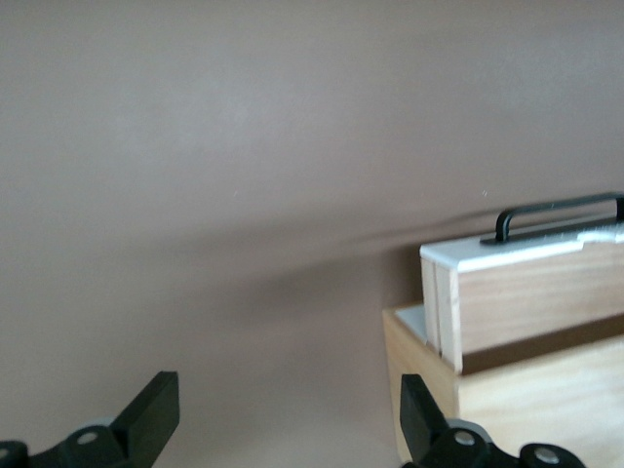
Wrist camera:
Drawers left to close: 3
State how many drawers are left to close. There are 3 drawers left to close.
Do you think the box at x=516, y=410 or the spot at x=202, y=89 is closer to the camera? Closer: the box at x=516, y=410
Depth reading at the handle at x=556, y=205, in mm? The handle at x=556, y=205 sits about 417 millimeters away.
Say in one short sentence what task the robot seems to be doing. The gripper seems to be near a wooden box or drawer, perhaps to open or move it, but the exact task isn't clear.
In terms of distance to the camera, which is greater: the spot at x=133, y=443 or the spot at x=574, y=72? That's the spot at x=574, y=72.
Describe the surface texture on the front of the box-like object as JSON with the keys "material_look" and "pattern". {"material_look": "light wood", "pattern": "faint wood grain"}
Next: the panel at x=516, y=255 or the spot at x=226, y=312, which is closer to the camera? the panel at x=516, y=255
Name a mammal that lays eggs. The platypus is a mammal that lays eggs.
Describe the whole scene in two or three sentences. A light wooden box-like structure with a white top and a black handle stands at the lower right against a plain greyish-beige wall. Soft shadows fall on the wall to its left. Two black gripper fingers reach in from the bottom of the view.
